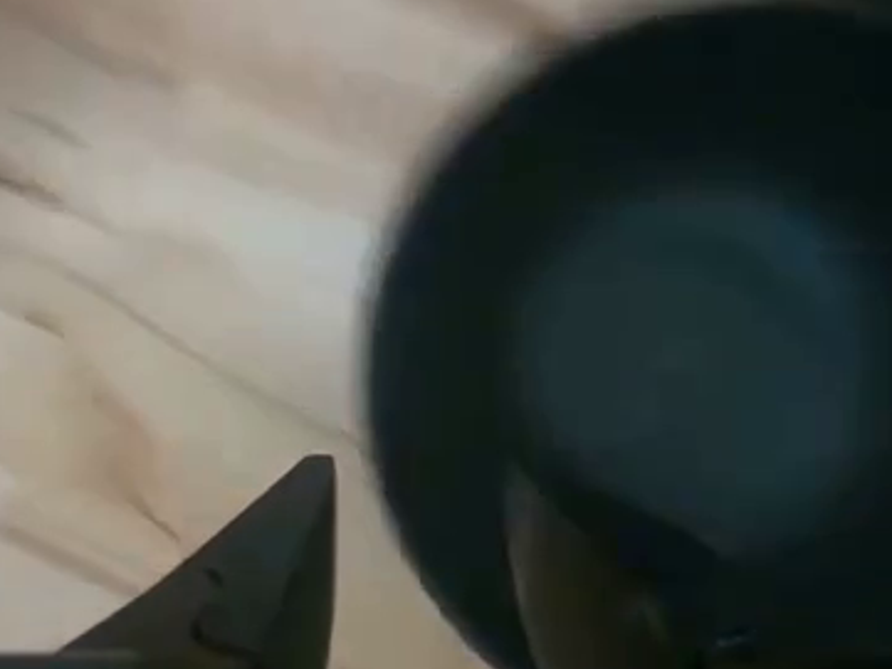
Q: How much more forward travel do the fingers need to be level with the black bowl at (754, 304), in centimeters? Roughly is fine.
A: 10 cm
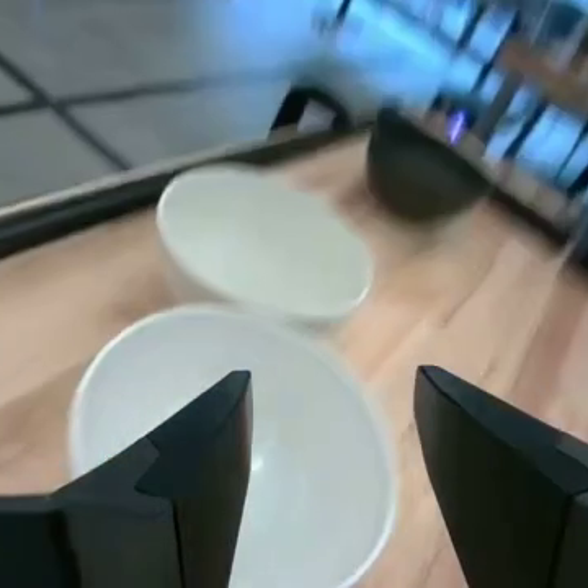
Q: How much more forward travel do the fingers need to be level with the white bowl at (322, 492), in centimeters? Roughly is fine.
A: 12 cm
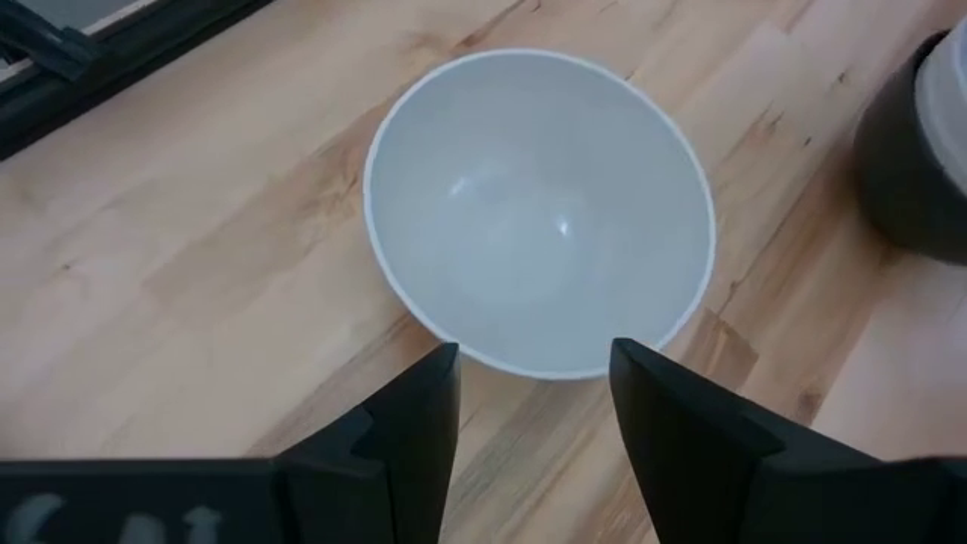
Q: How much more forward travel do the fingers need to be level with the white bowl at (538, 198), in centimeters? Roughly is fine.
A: 18 cm
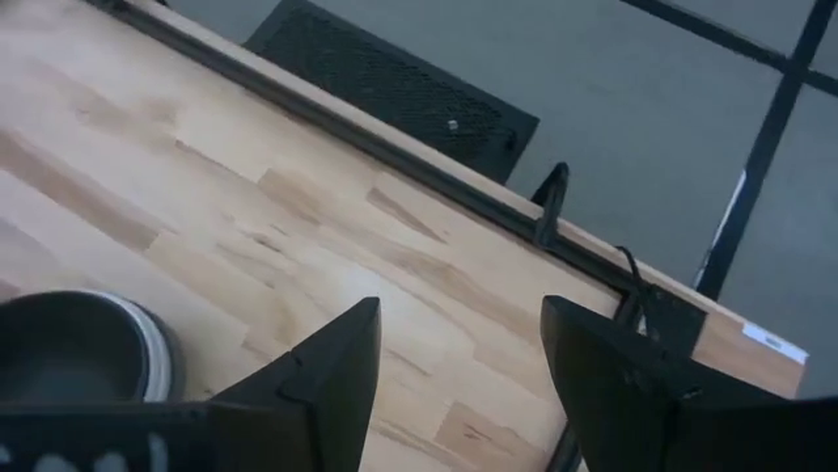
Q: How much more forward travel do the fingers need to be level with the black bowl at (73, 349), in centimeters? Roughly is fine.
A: 19 cm
